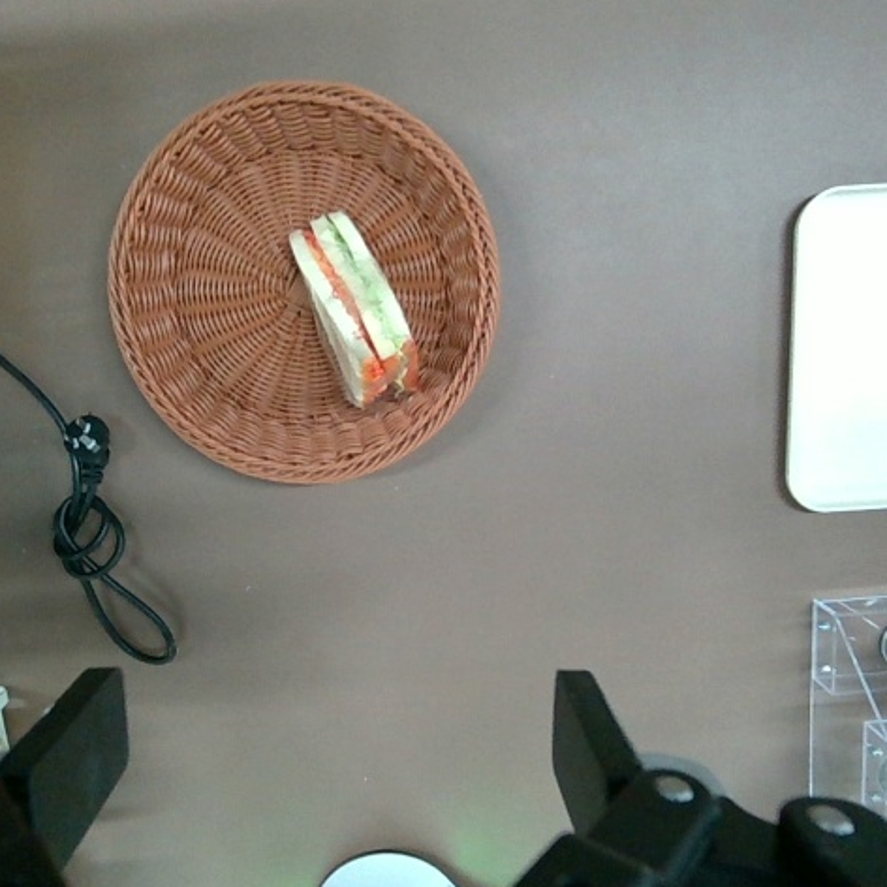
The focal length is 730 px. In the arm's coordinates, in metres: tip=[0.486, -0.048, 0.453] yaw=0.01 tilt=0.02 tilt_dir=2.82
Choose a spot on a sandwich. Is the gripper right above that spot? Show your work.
Sandwich: at (359, 314)
Where the gripper would land: (391, 430)
Gap right in the image ≈ -0.019 m
Gap up in the image ≈ 0.088 m
Image right, in the arm's axes = (cos(yaw), sin(yaw)) = (cos(0.01), sin(0.01)) = (1.000, 0.010)
Image up, in the arm's axes = (-sin(yaw), cos(yaw)) = (-0.010, 1.000)
Move = gap right × image right + gap up × image up = -0.019 × (1.000, 0.010) + 0.088 × (-0.010, 1.000) = (-0.020, 0.088) m
New position = tip + move = (0.486, -0.048) + (-0.020, 0.088) = (0.466, 0.040) m
Distance to move = √((-0.020)² + 0.088²) = 0.090 m
Lined up (within 0.02 m)? 0.090 ≥ 0.02, so no
